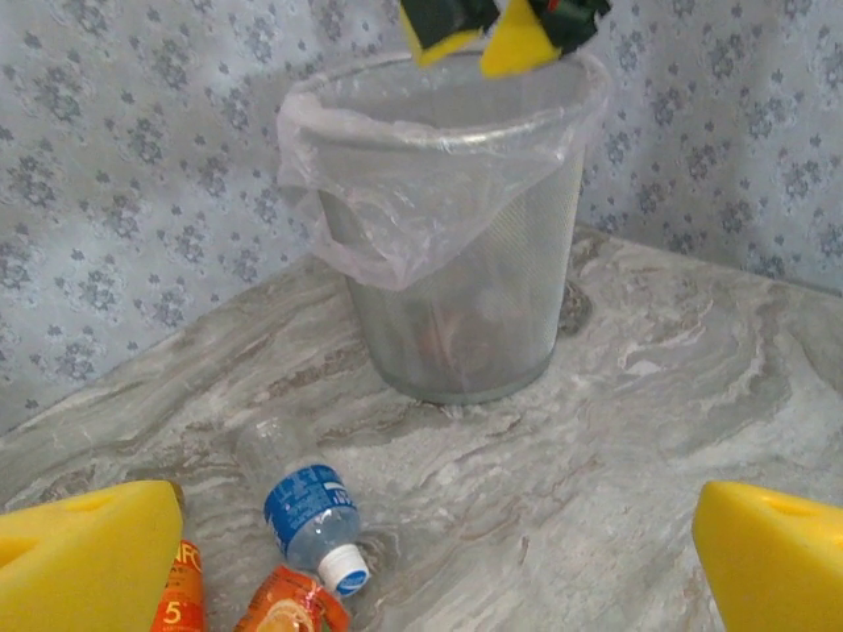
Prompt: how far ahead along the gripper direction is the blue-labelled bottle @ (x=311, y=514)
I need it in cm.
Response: ~20.3 cm

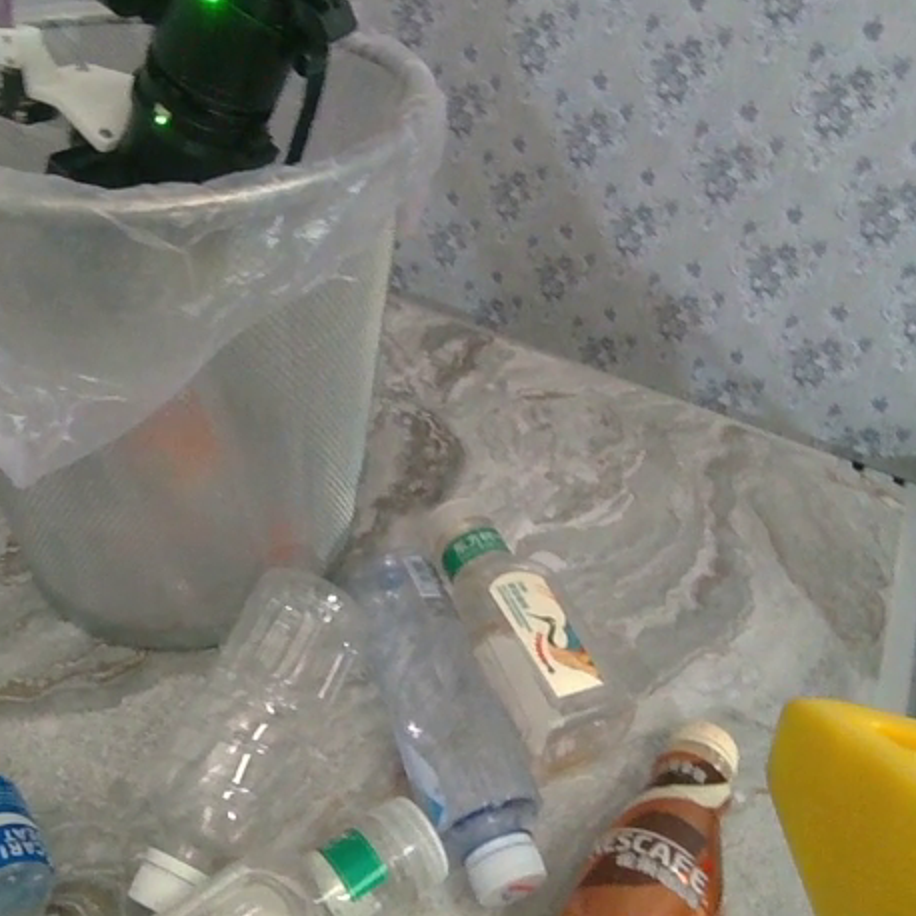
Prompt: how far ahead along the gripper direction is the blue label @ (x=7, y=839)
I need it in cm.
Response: ~14.5 cm

